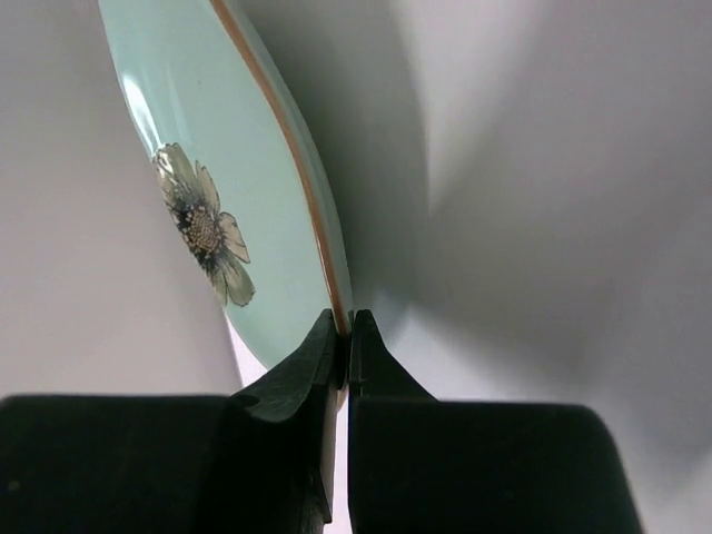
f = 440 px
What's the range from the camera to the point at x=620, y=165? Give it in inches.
3.1 inches
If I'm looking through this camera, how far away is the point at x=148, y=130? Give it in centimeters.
21.0 centimeters
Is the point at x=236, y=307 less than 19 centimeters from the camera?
No
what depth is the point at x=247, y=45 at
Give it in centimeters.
12.2 centimeters
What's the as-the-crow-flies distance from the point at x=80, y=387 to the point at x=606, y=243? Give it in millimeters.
372 millimeters
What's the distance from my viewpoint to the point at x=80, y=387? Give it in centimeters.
32.9 centimeters
